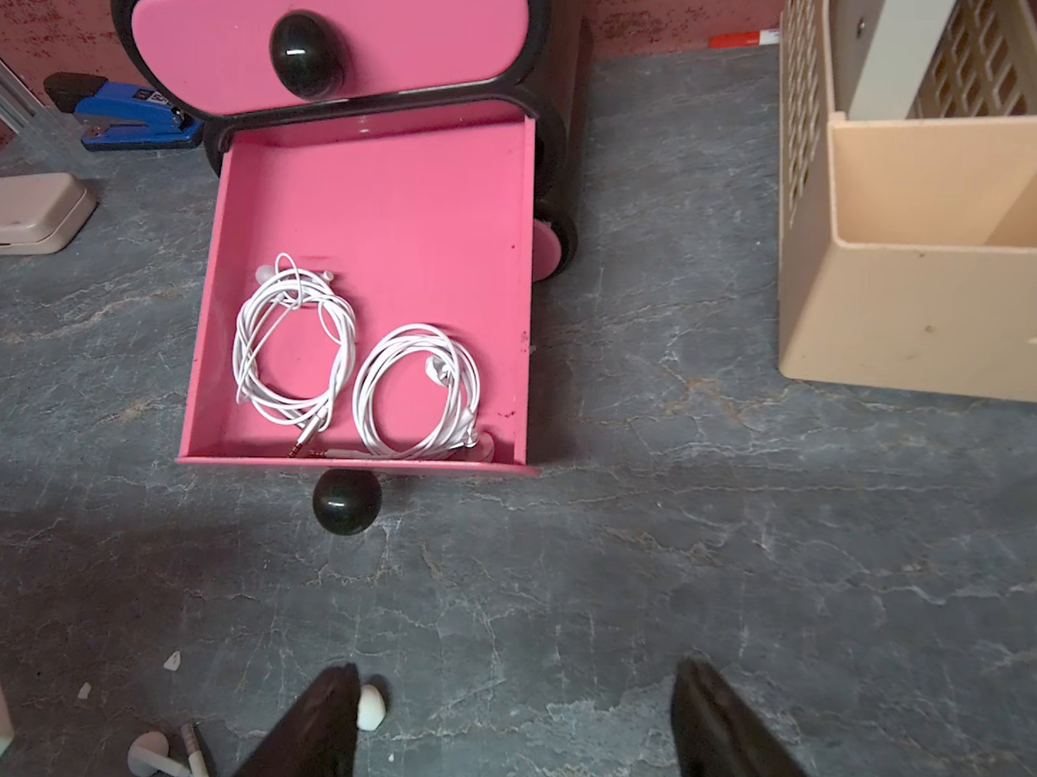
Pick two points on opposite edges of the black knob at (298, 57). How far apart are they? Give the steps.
Physical span ≈ 2.7 cm
Edges: (274, 65), (338, 46)
Apparent span = √((338 - 274)² + (65 - 46)²) = 67 px
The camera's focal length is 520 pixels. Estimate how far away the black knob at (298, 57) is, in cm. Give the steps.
Depth = focal length · physical span / apparent span = 520 · 2.7 / 67 = 21.0 cm
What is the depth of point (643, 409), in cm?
27.9
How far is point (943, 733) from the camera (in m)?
0.192
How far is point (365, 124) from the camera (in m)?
0.263
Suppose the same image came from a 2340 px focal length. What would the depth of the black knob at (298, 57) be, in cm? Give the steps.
Depth = focal length · physical span / apparent span = 2340 · 2.7 / 67 = 94.3 cm
